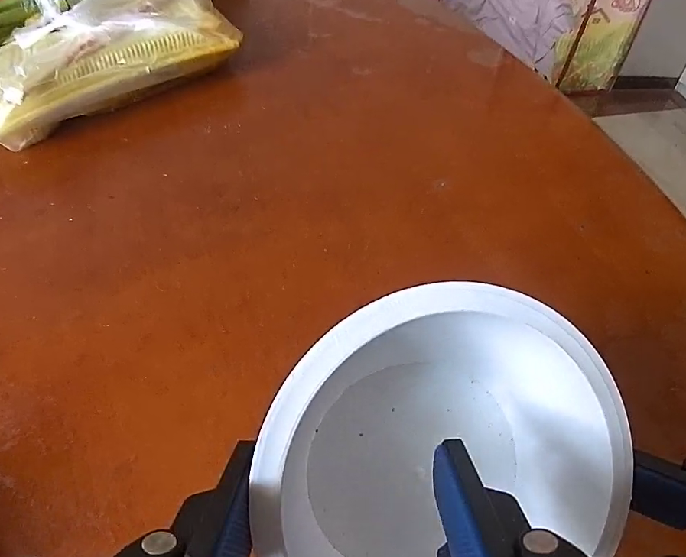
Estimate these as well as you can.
Distance between point (247, 286) and point (245, 232) please Answer: A string stretched from point (247, 286) to point (245, 232) would measure 3.6 cm.
Distance between point (638, 185) and point (630, 73) please Answer: A string stretched from point (638, 185) to point (630, 73) would measure 235.9 cm.
Distance between point (27, 79) and point (609, 514) please Answer: A string stretched from point (27, 79) to point (609, 514) would measure 39.0 cm.
If I'm looking through this camera, how far away is point (27, 79)? Answer: The camera is separated from point (27, 79) by 25.2 cm.
